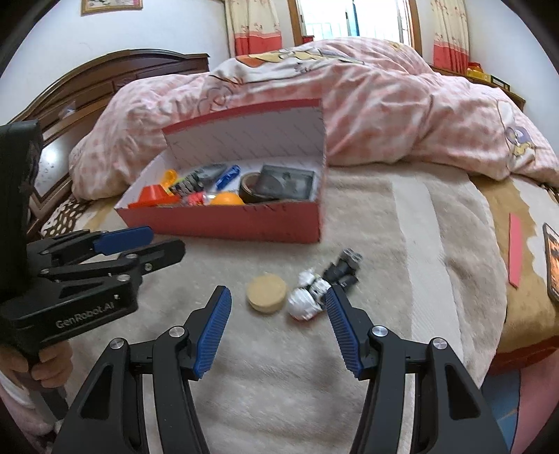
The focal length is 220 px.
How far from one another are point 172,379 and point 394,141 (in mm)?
343

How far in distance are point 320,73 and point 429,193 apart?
237 mm

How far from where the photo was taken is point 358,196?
0.814 feet

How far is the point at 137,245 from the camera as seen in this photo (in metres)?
0.164

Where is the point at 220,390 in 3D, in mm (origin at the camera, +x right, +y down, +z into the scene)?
(-41, 106, 115)

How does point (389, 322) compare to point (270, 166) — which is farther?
point (270, 166)

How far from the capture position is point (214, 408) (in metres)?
0.105

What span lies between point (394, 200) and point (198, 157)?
32.1cm

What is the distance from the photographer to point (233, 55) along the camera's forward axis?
1.844m

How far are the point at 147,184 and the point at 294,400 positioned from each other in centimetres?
35.2

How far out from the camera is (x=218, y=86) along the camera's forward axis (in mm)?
316

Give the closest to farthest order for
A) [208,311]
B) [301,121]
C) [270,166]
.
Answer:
[208,311]
[270,166]
[301,121]

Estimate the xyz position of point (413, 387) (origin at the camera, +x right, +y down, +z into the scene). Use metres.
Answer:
(0.087, 0.100, 0.094)

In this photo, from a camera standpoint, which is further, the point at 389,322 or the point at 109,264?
the point at 389,322

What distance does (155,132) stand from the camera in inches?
13.05

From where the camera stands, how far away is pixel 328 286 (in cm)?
14.7

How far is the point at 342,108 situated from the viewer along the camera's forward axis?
0.267m

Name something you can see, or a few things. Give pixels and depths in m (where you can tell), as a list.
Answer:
- dark wooden headboard [105,80]
- round wooden disc [267,291]: 0.159 m
- open red cardboard box [223,224]: 0.205 m
